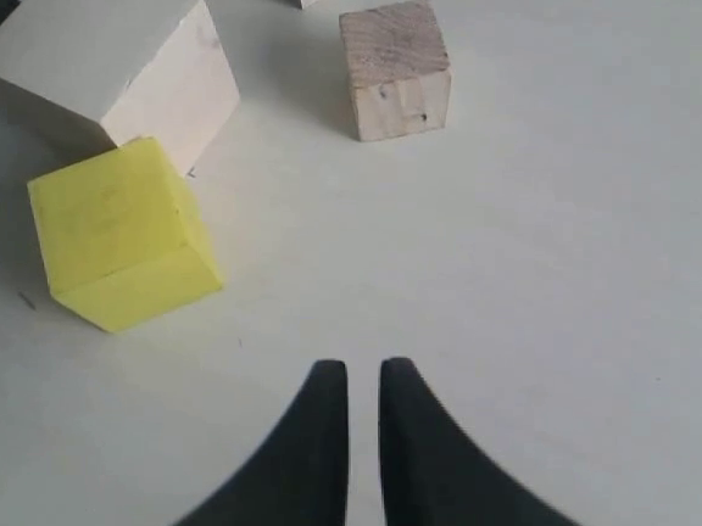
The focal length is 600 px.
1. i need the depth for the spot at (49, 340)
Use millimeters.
309mm.
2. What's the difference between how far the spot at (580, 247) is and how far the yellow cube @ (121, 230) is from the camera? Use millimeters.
50mm.
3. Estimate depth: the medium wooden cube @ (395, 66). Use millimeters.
295mm.
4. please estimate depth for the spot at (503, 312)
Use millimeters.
297mm.
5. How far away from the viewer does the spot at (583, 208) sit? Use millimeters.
316mm.
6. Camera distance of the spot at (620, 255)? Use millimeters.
304mm.
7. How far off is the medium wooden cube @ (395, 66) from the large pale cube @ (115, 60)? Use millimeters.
131mm.
